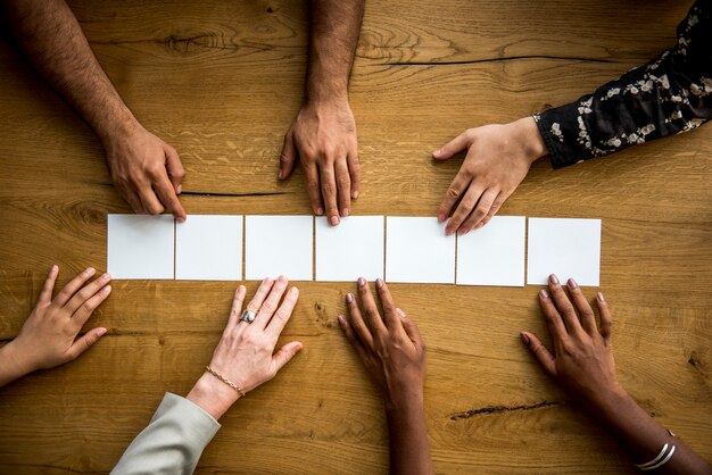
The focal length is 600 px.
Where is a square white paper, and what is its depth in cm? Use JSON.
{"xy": [564, 250], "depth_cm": 86.3}
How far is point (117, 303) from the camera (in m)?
0.877
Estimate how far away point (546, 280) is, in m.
0.867
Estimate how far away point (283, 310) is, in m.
0.857
